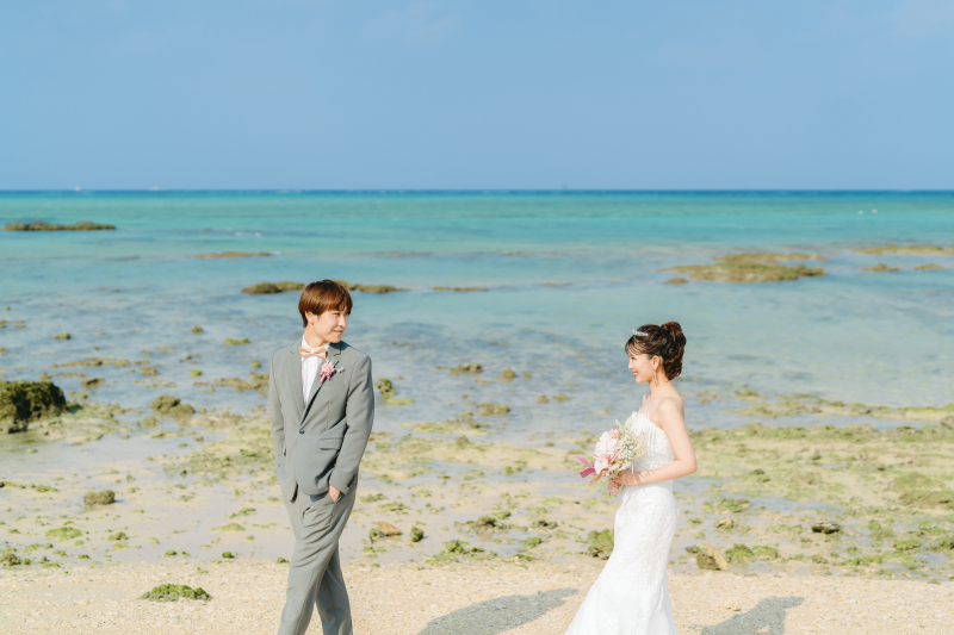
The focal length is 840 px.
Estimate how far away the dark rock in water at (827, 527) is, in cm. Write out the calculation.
Opposite edges: (812, 525), (840, 528)
True span ≈ 28.0 cm
Span in the image = sqrt((840 - 812)^2 + (528 - 525)^2) = 28 px
Distance from the camera = focal length * true span / span in the image = 840 * 28.0 / 28 = 840.0 cm
